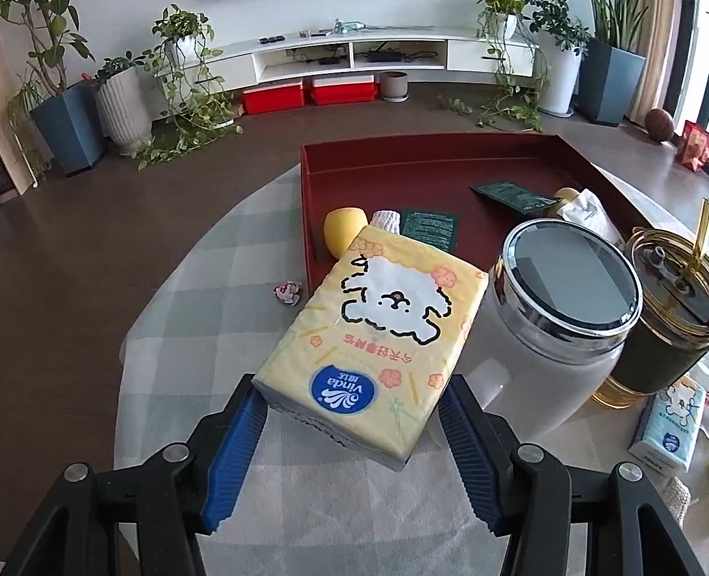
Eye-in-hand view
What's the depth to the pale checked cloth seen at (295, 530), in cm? Roughly 17.3 cm from the viewpoint.
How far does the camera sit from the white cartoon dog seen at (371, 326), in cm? About 11.2 cm from the camera.
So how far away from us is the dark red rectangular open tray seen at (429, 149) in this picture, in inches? Maybe 16.3 in.
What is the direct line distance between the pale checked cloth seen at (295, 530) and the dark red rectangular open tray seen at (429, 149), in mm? Just about 413 mm.
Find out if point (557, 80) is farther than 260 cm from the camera nope
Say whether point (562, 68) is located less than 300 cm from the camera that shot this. yep
